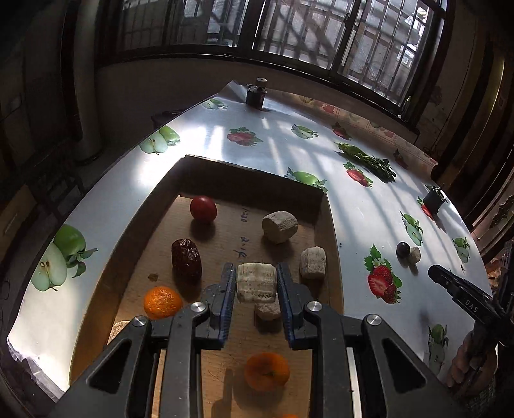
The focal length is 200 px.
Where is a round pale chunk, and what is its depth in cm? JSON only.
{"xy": [279, 226], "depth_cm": 20.7}
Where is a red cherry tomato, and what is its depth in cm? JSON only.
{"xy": [203, 209], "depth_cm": 20.9}
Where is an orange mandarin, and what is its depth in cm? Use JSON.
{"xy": [266, 371], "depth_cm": 11.2}
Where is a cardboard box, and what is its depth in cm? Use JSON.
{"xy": [225, 175], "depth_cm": 25.9}
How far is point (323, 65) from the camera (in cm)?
100.8
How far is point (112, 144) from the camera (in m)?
1.474
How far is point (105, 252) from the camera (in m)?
0.169
